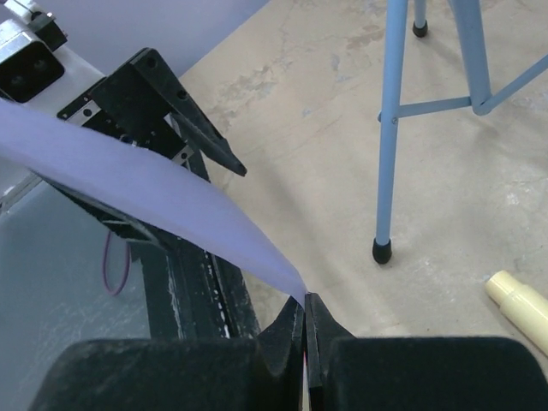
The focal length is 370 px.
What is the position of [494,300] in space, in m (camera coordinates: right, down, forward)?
(0.189, 0.081, 0.299)

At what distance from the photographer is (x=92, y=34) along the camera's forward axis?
72.0 cm

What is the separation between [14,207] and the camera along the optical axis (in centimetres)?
93.8

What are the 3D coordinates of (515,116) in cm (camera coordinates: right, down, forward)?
(25.2, -9.3, 36.3)

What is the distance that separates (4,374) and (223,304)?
1.445ft

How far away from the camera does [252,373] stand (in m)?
0.033

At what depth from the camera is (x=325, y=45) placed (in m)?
0.586

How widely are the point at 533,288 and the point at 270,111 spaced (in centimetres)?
43.0

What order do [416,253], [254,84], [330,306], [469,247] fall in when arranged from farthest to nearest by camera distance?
[254,84] → [330,306] → [416,253] → [469,247]

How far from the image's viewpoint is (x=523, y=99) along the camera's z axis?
0.367 m

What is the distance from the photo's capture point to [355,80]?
515 millimetres

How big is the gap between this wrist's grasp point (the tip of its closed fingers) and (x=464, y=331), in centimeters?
23.3

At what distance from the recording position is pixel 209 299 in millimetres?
478

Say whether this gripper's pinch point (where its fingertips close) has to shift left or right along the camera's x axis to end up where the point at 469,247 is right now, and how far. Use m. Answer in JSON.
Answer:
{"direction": "right", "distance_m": 0.173}

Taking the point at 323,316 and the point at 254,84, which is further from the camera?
the point at 254,84

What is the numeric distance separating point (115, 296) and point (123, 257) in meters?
0.063

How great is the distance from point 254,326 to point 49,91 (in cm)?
29.8

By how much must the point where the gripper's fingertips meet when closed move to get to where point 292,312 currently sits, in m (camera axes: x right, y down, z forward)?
(-0.006, -0.005, -0.031)

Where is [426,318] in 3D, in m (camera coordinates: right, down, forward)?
(0.141, 0.104, 0.328)

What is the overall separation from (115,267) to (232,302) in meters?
0.247

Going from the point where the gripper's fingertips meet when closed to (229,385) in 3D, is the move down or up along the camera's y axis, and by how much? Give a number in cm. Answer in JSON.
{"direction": "up", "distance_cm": 2.3}

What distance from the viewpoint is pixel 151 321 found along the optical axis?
509 millimetres

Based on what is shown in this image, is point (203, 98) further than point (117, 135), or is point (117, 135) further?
point (203, 98)

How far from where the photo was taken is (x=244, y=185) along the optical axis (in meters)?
0.543

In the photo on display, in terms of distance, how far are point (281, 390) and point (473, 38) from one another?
331 mm

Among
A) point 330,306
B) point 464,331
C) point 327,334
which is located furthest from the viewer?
point 330,306

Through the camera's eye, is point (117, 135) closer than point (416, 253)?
Yes
